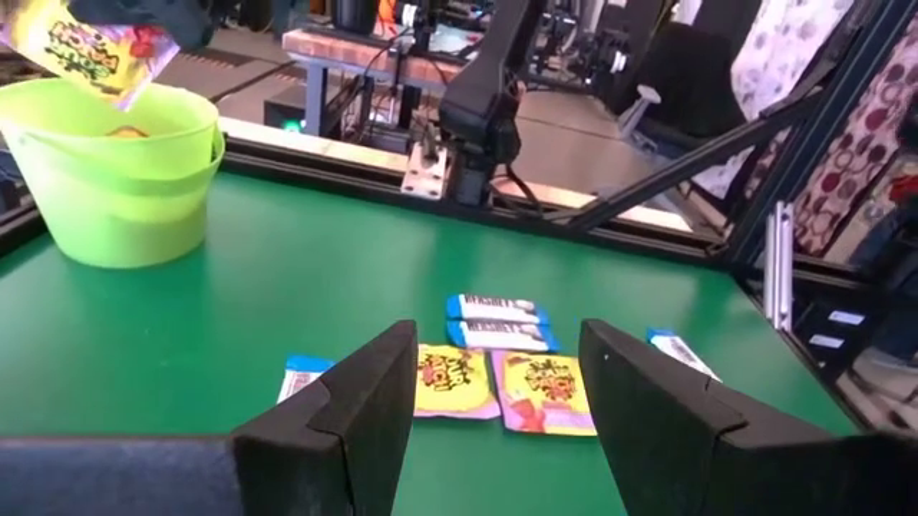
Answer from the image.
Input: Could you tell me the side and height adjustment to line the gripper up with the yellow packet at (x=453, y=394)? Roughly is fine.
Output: left: 1 inch and down: 6 inches
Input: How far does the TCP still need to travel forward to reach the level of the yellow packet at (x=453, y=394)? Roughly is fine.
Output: ~7 inches
